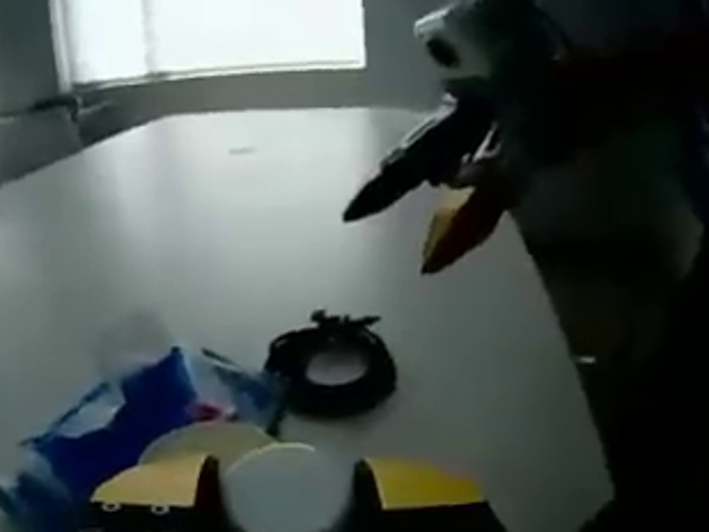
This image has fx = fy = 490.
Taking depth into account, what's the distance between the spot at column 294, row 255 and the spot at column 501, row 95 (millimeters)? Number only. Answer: 385
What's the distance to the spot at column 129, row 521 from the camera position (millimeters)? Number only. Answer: 76
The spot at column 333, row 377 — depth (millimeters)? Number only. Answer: 397
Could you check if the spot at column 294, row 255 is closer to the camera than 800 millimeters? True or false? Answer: true
